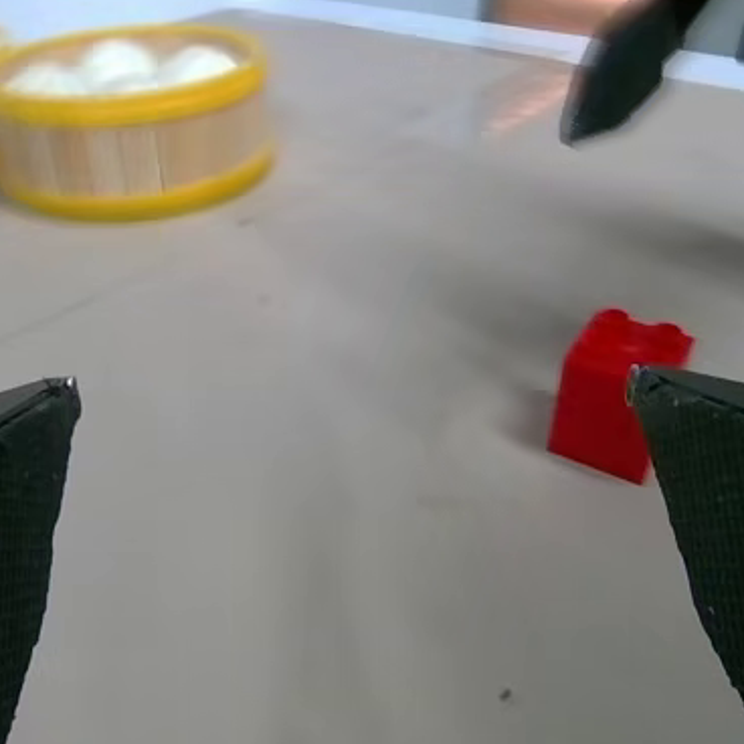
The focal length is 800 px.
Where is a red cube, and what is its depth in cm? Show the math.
Location: (595, 433)
Endpoints: (590, 465), (639, 323)
Size in pixels = sqrt((639 - 590)^2 + (465 - 323)^2) = 150 px
Physical size: about 4.3 cm
Depth = focal length * physical size / size in pixels = 800 * 4.3 / 150 = 22.9 cm
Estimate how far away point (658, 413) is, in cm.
9.7
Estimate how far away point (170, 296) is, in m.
0.333
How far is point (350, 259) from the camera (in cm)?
35.6
